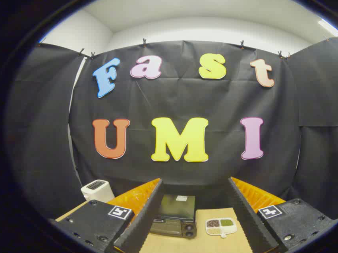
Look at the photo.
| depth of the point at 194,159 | 73 cm |
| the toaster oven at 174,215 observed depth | 38 cm |
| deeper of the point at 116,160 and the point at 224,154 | The point at 116,160 |
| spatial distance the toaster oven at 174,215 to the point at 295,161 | 92 cm |
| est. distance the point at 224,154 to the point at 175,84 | 60 cm |
